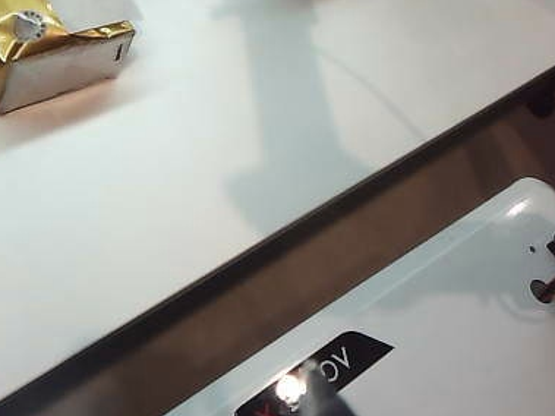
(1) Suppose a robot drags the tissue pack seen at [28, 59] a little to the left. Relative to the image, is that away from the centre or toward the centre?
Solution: away from the centre
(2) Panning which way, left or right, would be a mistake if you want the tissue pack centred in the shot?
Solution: right
